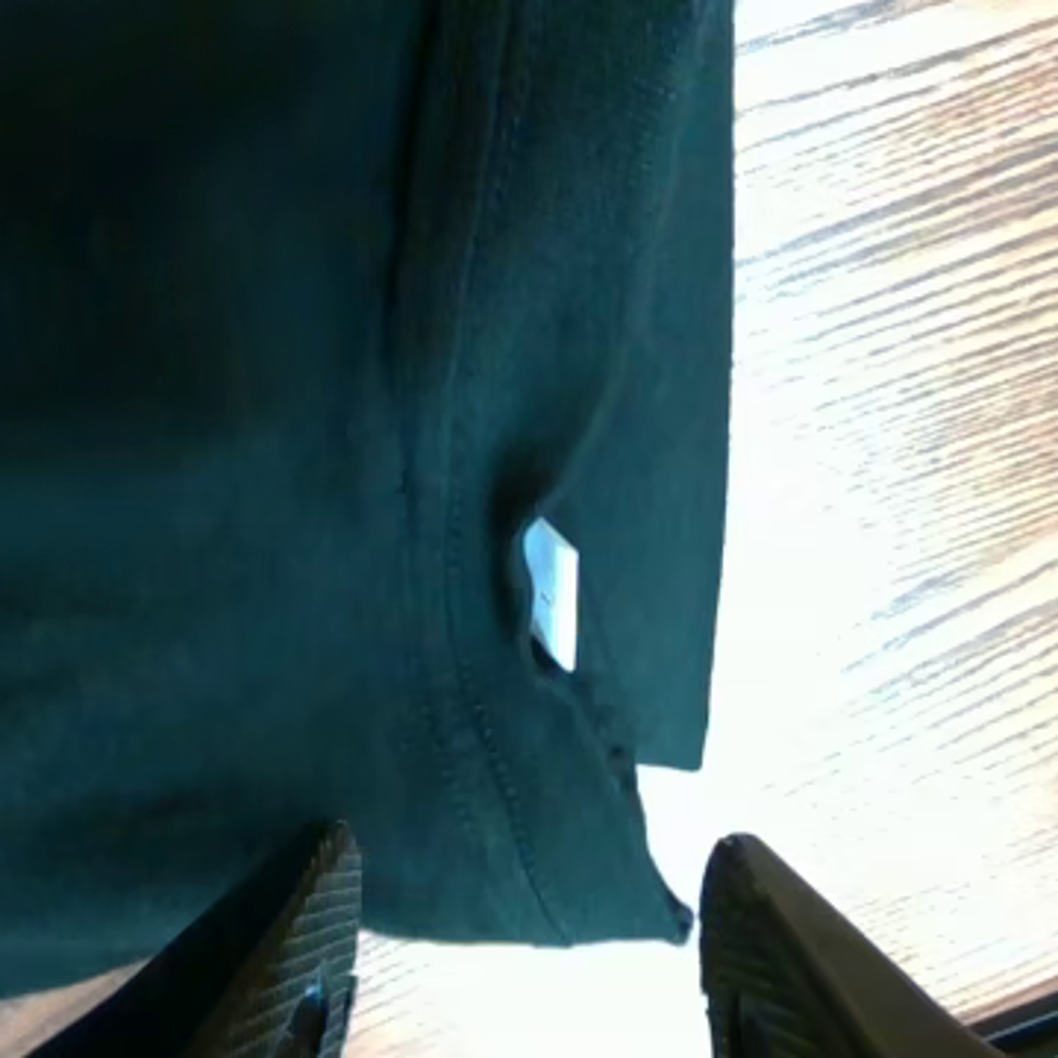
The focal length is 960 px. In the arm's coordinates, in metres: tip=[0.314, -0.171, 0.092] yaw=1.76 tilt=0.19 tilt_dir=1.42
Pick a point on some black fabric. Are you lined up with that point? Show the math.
Black fabric: at (139, 310)
Going straight down, the gripper lands at: (438, 455)
Gap right in the picture ~ -0.048 m
Gap up in the picture ~ 0.030 m
Picture right, in the arm's axes = (cos(yaw), sin(yaw)) = (cos(1.76), sin(1.76)) = (-0.188, 0.982)
Picture up, in the arm's axes = (-sin(yaw), cos(yaw)) = (-0.982, -0.188)
Move = gap right * picture right + gap up * picture up = -0.048 * (-0.188, 0.982) + 0.030 * (-0.982, -0.188) = (-0.020, -0.053) m
Target = tip + move = (0.314, -0.171) + (-0.020, -0.053) = (0.294, -0.224) m
Length of the move = sqrt((-0.020)**2 + (-0.053)**2) = 0.057 m
Lined up (within 0.02 m)? 0.057 >= 0.02, so no
